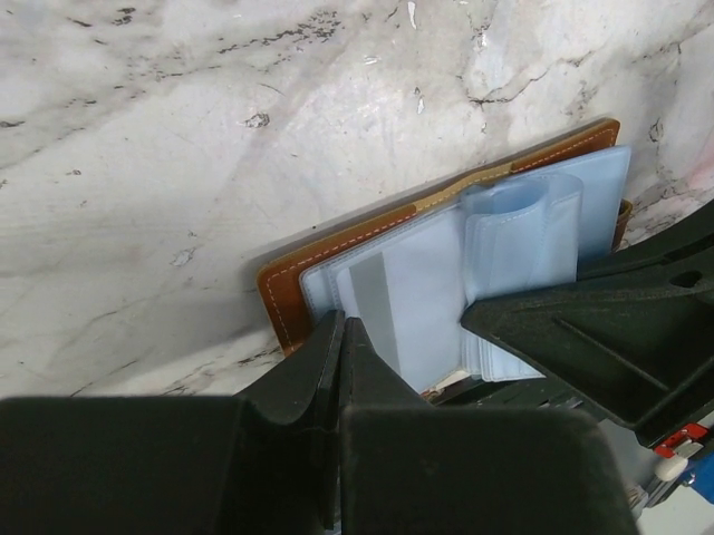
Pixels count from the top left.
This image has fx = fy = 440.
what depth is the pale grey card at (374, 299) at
0.156m
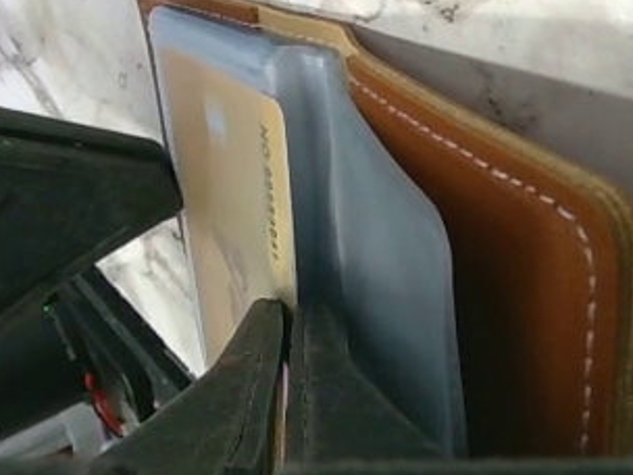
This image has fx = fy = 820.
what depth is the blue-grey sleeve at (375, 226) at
0.119m
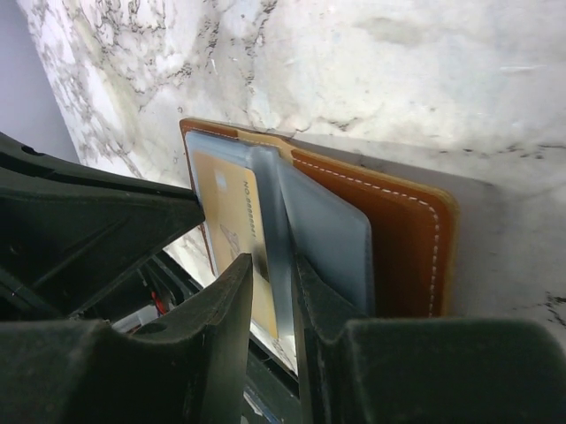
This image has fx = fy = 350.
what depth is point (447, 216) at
0.083m
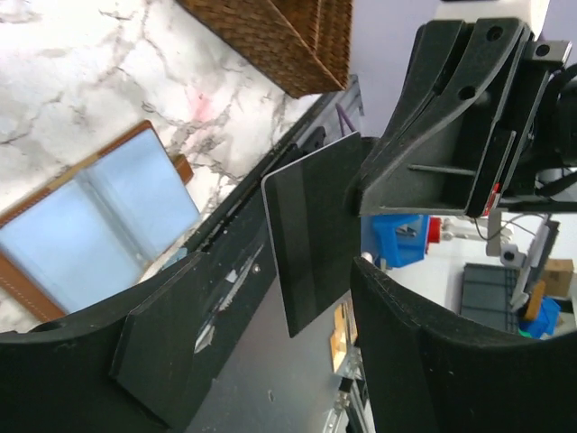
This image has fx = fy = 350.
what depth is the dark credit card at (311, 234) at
0.147m
